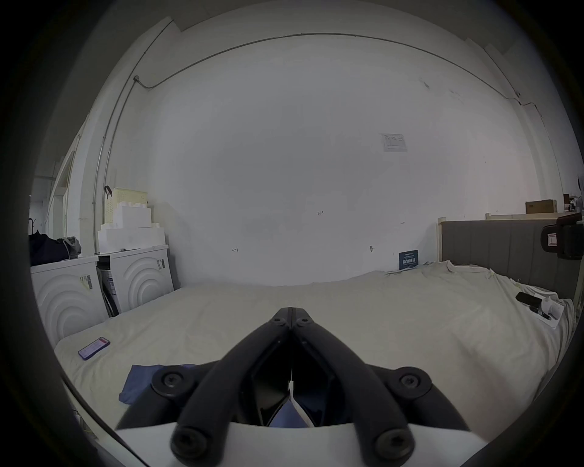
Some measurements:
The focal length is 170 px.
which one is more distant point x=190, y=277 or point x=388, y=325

point x=190, y=277

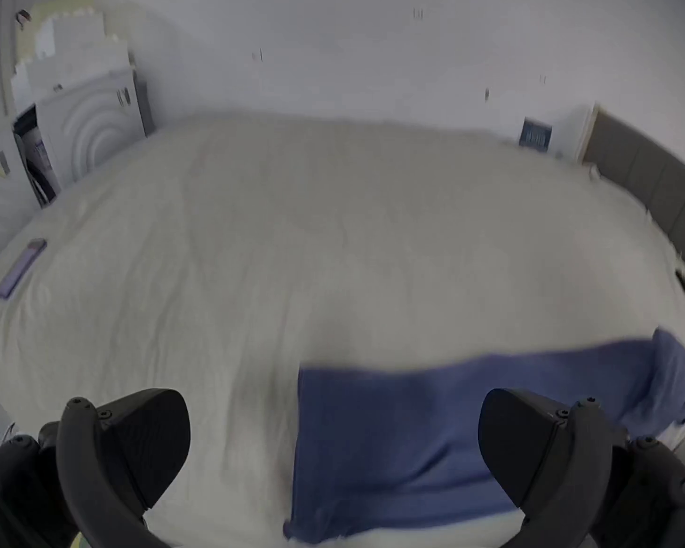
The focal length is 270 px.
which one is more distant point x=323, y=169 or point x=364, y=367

point x=323, y=169

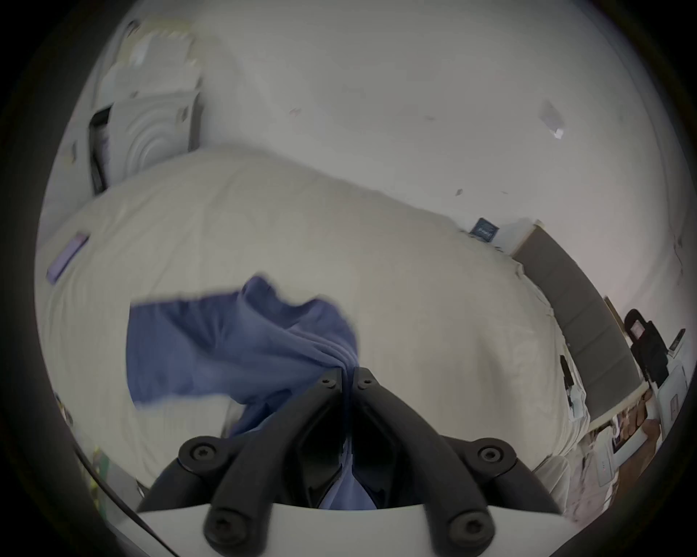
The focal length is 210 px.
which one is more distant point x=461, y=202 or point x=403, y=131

point x=461, y=202

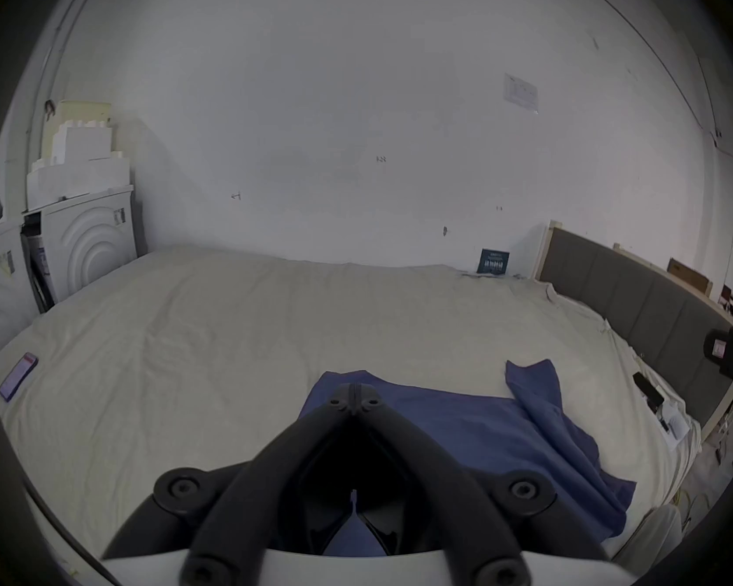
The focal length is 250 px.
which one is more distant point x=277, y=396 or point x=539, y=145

point x=539, y=145

